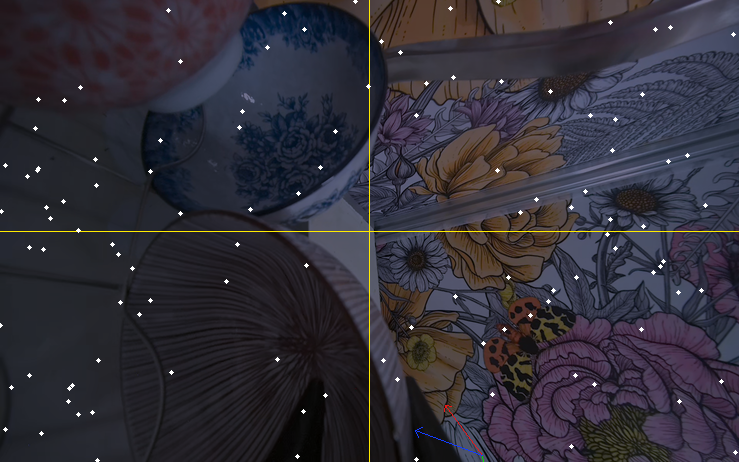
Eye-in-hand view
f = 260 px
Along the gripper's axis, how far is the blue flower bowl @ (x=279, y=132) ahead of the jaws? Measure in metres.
about 0.118 m
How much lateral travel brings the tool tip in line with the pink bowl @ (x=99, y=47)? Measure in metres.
left by 0.053 m
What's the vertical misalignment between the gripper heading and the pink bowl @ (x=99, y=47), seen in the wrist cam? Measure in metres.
up by 0.098 m
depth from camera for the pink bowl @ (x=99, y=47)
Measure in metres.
about 0.054 m
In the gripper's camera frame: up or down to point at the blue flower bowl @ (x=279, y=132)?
up
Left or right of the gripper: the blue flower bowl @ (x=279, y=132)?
left
